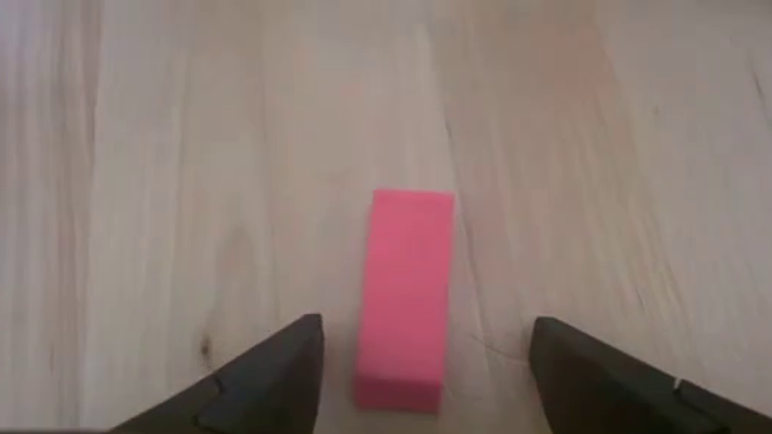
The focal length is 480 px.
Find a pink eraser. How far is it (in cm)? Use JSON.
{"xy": [408, 320], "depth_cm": 10.0}
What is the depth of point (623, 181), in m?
0.114
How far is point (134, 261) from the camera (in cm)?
11.3
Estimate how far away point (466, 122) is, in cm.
11.9
